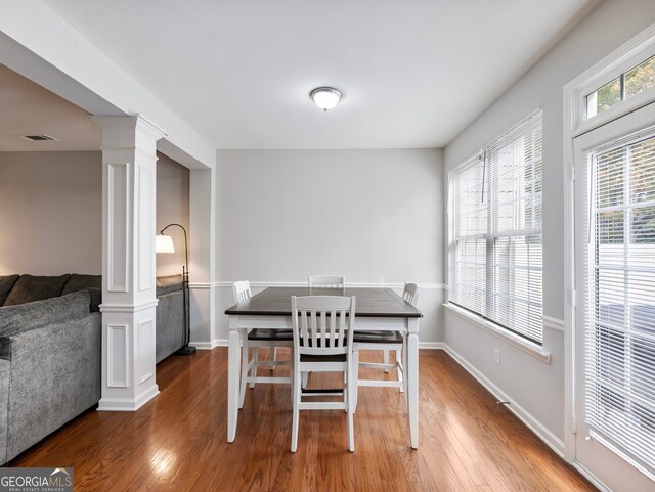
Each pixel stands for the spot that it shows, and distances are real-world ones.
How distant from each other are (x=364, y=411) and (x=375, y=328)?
84 cm

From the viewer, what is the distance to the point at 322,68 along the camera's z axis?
7.90 ft

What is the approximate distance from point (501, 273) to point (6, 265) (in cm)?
611

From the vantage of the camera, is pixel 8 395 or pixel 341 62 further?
pixel 341 62

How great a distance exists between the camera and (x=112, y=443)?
7.02 feet

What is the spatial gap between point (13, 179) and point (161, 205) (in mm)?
2057

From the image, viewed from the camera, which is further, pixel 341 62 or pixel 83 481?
pixel 341 62

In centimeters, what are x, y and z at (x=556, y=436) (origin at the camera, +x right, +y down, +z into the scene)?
(143, 119, 206)

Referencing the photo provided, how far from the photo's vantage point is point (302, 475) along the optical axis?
5.99ft

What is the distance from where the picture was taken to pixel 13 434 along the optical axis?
186 centimetres

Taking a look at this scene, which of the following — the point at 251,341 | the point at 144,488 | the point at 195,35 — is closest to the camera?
the point at 144,488

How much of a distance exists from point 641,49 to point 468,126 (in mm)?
2038

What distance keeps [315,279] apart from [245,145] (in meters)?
2.02

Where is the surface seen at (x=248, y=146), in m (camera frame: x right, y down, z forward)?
(-1.03, -1.30, 4.29)

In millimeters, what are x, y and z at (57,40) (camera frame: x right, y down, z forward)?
(-1554, -1185, 1893)

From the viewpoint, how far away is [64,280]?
4.06 meters

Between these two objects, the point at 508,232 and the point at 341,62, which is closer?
the point at 341,62

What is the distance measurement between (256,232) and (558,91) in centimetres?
343

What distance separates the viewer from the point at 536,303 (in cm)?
235

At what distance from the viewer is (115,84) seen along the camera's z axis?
7.80 ft

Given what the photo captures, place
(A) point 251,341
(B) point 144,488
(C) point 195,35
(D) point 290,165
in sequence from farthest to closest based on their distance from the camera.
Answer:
(D) point 290,165 → (A) point 251,341 → (C) point 195,35 → (B) point 144,488

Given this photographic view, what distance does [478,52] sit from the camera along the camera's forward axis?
2.21 m

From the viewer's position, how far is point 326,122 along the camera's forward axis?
3449 millimetres
